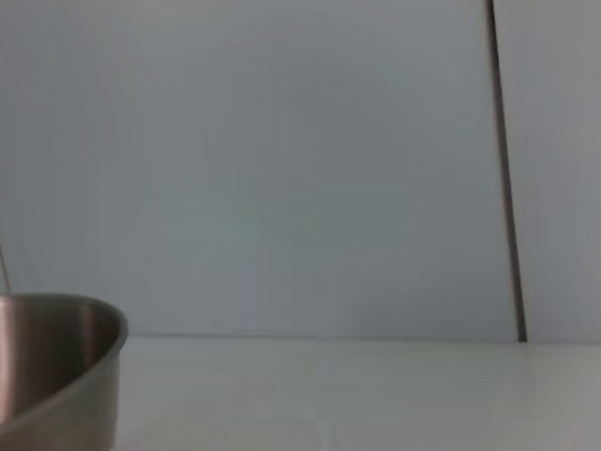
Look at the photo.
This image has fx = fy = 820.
1. Which is further into the scene, the spot at <213, 48> or the spot at <97, 289>? Reply in plain English.
It's the spot at <97, 289>.
2. Along the viewing direction, how far away is the spot at <359, 264>? No need to be exact. Reply in plain English.
The depth is 0.52 metres.
3. Less than 0.3 metres between the lens and the spot at <459, 239>?
no
4. what is distance of the spot at <74, 48> to the camera
No need to be exact. Reply in plain English.
Close to 0.58 metres.
5. If I drew a straight line from the spot at <104, 204> to the spot at <276, 332>, how long would it be? No need to be exact. Reply in plain English.
I get 0.16 metres.
